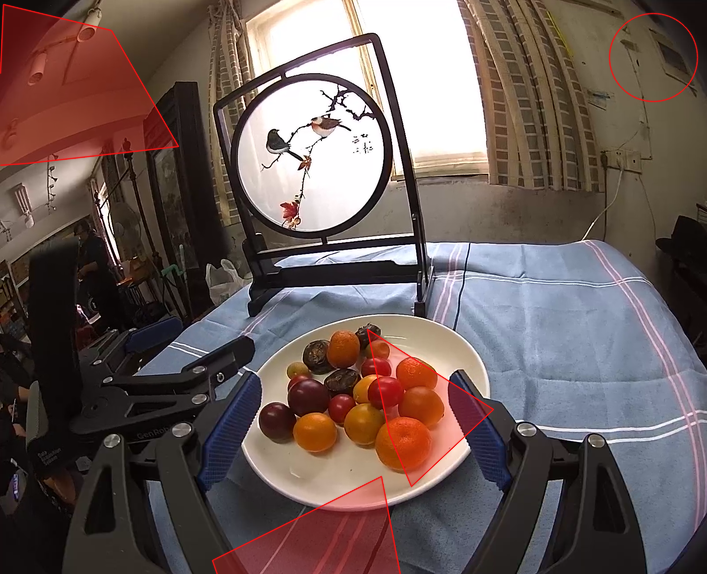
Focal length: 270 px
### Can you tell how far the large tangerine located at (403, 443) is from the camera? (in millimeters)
Along the camera's viewing axis, the large tangerine located at (403, 443) is 179 millimetres out.

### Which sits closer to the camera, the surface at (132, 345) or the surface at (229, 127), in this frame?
Looking at the surface at (132, 345) and the surface at (229, 127), the camera sits closer to the surface at (132, 345).

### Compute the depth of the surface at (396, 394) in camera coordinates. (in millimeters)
The camera sees the surface at (396, 394) at a depth of 218 millimetres.

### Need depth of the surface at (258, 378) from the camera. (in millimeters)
The surface at (258, 378) lies at roughly 113 millimetres from the camera.

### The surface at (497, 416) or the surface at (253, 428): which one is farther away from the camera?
Comparing how far the surface at (497, 416) and the surface at (253, 428) are from the camera, the farther is the surface at (253, 428).

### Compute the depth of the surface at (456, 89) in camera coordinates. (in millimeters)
The estimated depth of the surface at (456, 89) from the camera is 816 millimetres.

